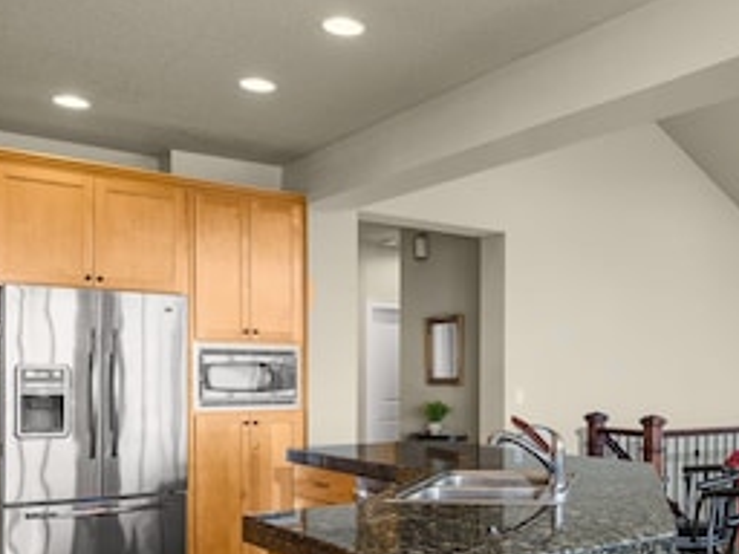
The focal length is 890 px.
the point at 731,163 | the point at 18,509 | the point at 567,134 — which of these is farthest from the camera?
the point at 731,163

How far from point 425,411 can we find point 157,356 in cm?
292

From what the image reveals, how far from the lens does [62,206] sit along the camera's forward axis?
5.24m

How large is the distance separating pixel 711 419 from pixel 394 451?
4.73 metres

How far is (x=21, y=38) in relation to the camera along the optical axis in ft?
14.0

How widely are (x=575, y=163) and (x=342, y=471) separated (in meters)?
4.18

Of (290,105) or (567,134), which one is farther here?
(290,105)

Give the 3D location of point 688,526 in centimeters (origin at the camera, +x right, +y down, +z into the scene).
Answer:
(108, 86, 283)

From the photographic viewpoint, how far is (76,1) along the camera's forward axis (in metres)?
3.82

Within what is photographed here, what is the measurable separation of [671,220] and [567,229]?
1221 mm

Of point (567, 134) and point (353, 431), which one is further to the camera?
point (353, 431)

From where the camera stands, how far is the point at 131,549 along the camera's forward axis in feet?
16.6

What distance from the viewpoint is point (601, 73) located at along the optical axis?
347cm

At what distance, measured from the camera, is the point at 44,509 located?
4928 mm

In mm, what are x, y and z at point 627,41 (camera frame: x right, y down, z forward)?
(986, -893, 3353)

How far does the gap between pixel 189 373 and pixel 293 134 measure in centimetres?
151

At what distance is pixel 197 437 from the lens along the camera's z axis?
540cm

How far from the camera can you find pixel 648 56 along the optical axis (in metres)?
3.24

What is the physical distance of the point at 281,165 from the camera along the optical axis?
6405 millimetres

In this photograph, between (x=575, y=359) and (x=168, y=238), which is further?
(x=575, y=359)

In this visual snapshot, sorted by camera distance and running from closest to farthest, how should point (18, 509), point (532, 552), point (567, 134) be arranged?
point (532, 552) < point (567, 134) < point (18, 509)

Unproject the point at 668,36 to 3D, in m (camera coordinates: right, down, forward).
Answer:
(1.08, -0.87, 3.16)

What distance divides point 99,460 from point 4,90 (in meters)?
1.90
